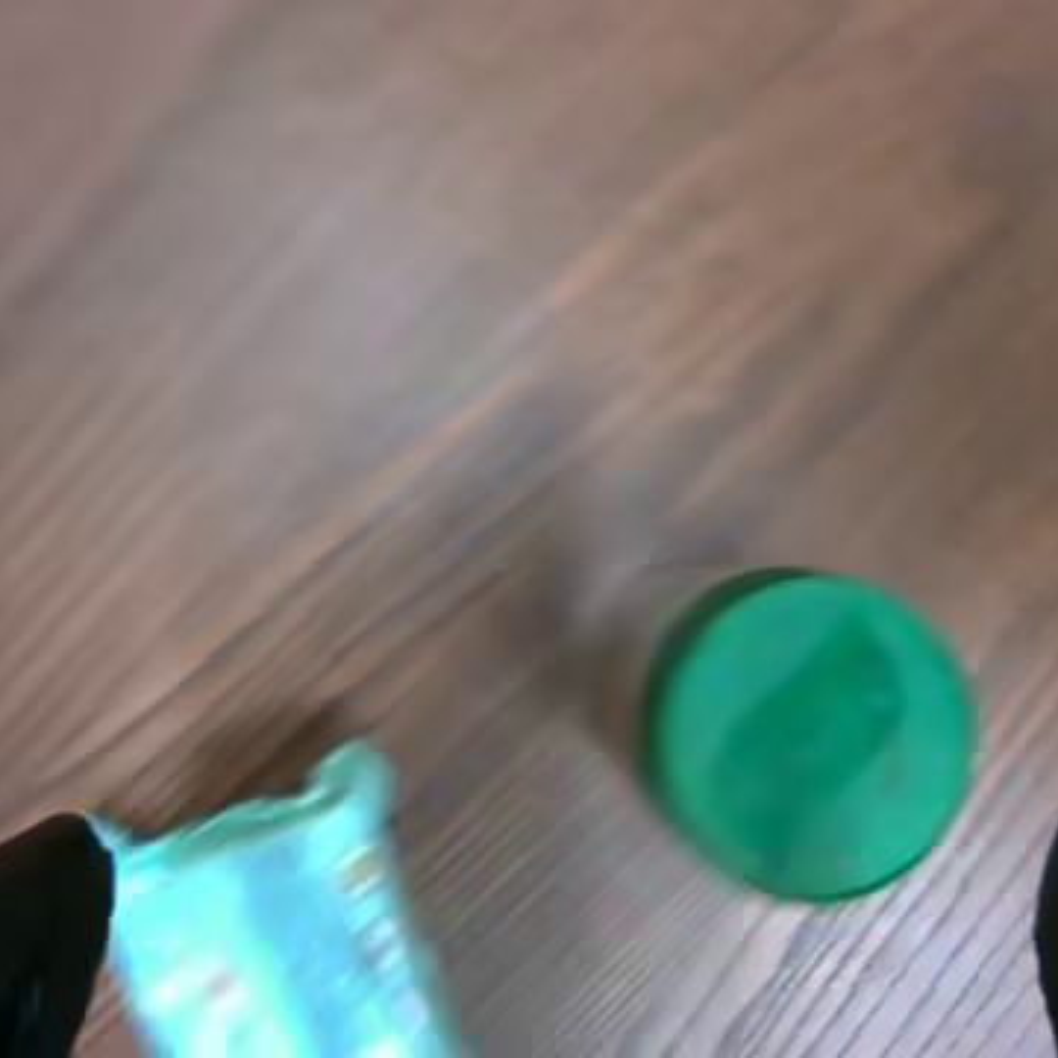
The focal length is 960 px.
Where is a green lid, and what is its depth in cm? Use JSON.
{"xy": [809, 730], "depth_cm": 18.9}
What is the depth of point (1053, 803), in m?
0.29
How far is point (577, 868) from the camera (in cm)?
26.7
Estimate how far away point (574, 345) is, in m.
0.27
